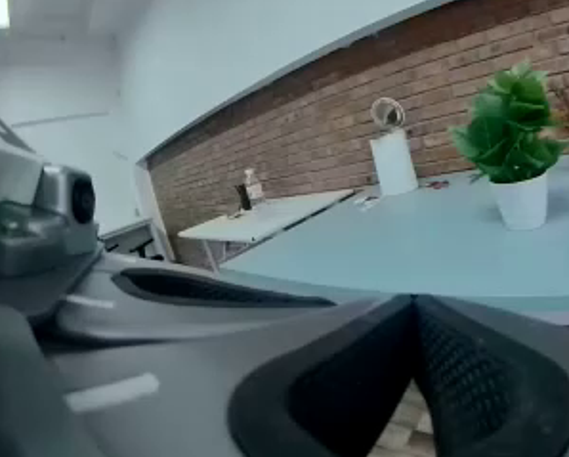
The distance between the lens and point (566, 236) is 29 cm.
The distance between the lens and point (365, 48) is 105 cm.
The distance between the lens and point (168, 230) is 386 cm.
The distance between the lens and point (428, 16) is 79 cm.
